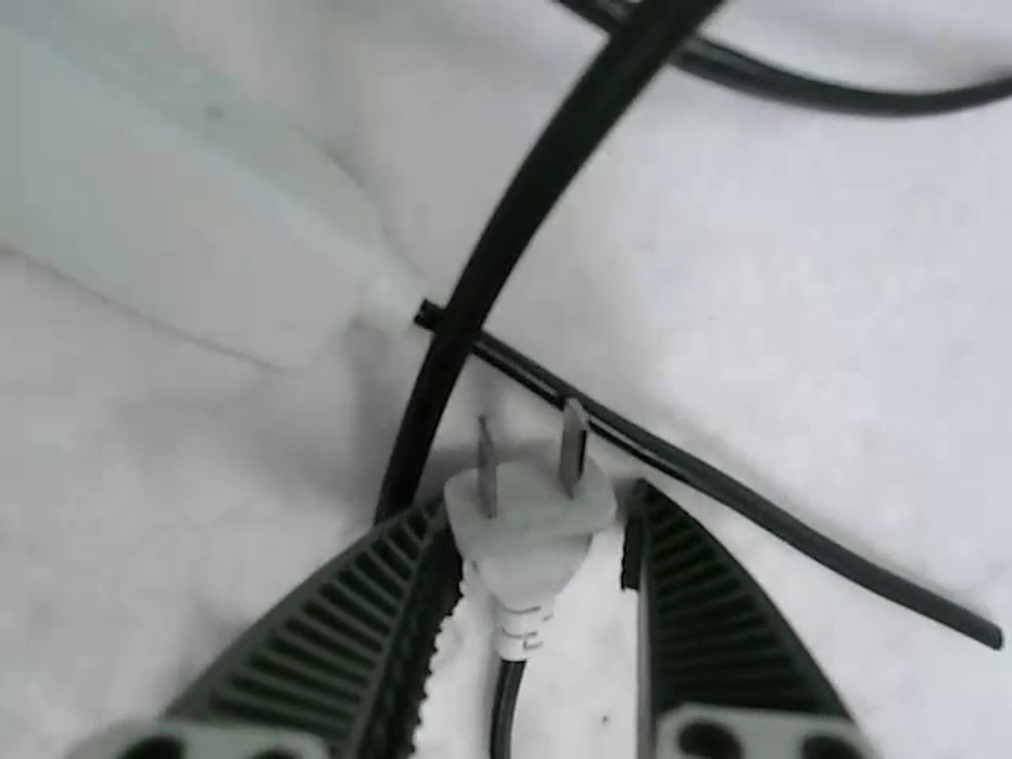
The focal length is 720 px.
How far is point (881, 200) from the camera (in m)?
0.134
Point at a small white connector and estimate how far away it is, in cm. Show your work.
Location: (525, 517)
Opposite edges: (462, 554), (613, 498)
Size in the image = sqrt((613 - 462)**2 + (554 - 498)**2) = 161 px
Physical size ~ 2.7 cm
Distance from the camera = focal length * physical size / size in the image = 720 * 2.7 / 161 = 12.1 cm
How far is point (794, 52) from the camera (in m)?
0.122
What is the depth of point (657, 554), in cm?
10.7
